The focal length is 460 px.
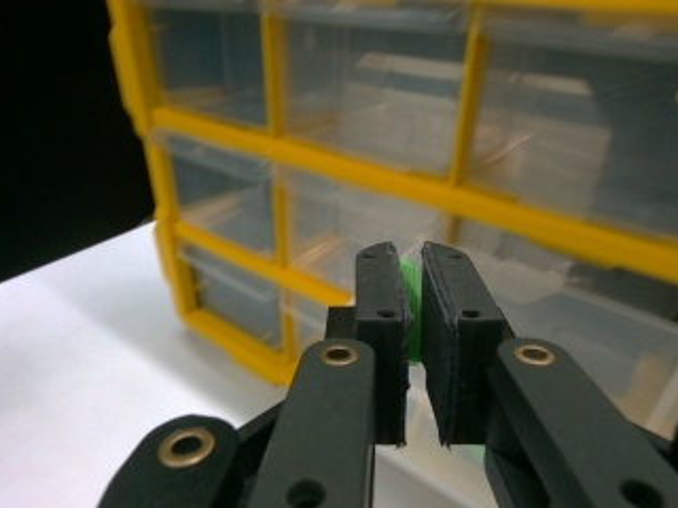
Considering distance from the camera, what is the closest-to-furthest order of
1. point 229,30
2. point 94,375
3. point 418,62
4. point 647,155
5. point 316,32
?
1. point 647,155
2. point 418,62
3. point 316,32
4. point 229,30
5. point 94,375

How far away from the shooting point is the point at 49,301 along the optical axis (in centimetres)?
49.9

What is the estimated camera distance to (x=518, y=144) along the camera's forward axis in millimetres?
198

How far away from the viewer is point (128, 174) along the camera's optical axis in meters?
0.70

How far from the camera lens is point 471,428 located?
8.1 cm

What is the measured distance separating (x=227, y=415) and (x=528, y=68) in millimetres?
323

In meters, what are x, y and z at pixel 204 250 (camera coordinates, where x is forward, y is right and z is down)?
(0.384, -0.109, -0.003)

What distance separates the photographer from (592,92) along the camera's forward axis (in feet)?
0.56

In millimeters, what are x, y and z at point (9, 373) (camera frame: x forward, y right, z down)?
(413, -283, 103)

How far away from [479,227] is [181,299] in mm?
304

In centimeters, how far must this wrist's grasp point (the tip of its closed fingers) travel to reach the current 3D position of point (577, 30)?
12.0

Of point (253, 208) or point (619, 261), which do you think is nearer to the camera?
point (619, 261)

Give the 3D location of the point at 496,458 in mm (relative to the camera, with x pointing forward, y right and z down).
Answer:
(72, 25, 33)

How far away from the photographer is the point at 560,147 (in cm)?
18.7

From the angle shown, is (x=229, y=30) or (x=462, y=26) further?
(x=229, y=30)

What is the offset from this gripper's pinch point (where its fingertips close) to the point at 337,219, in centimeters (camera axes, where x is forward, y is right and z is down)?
(17.2, -1.6, -2.8)

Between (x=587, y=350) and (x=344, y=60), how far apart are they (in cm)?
18.2

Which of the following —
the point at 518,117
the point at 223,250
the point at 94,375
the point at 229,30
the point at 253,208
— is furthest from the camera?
the point at 94,375

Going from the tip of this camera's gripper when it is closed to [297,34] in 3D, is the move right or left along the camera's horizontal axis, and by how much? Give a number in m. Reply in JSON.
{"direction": "left", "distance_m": 0.038}

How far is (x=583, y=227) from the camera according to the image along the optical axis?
0.19 metres

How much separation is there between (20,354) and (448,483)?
0.41 m

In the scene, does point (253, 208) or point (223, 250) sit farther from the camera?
point (223, 250)

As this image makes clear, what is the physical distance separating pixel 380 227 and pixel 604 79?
5.23 inches

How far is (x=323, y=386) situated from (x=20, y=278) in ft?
1.94

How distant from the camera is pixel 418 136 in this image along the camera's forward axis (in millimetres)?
229

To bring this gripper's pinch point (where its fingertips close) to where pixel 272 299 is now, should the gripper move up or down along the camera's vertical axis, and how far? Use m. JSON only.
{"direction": "down", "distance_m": 0.027}

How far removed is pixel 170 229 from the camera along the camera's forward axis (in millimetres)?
395
